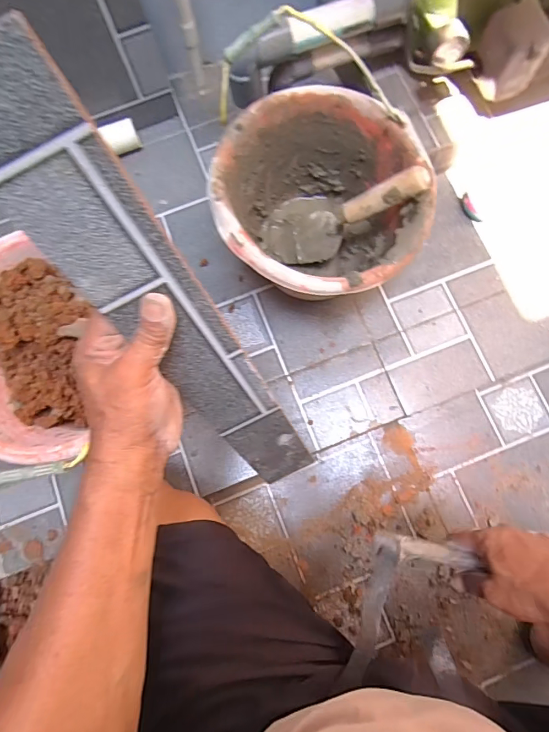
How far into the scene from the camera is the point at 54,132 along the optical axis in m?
0.220

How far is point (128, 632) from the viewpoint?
0.299 meters

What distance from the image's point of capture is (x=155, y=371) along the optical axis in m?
0.309

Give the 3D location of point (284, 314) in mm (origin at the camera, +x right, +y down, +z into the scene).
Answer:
(17, -86, 701)

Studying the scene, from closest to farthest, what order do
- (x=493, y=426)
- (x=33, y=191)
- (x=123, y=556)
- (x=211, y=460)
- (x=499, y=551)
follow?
(x=33, y=191) < (x=123, y=556) < (x=499, y=551) < (x=211, y=460) < (x=493, y=426)

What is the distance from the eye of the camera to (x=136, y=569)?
307 millimetres

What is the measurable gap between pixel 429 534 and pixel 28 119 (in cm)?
73.8

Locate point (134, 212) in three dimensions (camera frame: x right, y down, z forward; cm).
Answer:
(-8.7, -9.6, 26.0)

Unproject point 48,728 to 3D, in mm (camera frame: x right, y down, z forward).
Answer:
(-136, 219, 255)

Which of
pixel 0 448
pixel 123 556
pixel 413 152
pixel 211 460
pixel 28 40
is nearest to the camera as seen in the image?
pixel 28 40

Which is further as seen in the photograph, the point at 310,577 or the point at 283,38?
the point at 310,577

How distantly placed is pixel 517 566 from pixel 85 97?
2.969 feet

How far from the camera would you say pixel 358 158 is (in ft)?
2.039

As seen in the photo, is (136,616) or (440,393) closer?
(136,616)

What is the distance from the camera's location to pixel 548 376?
0.727m

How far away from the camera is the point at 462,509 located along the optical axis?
2.313ft

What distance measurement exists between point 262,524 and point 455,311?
48.2cm

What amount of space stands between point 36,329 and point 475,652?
81.1 cm

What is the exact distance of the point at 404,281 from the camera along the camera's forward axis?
0.706 metres

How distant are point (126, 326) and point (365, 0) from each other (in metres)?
0.600

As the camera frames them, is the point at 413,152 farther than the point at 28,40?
Yes

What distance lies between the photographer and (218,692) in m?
0.396

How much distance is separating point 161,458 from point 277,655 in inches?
9.97
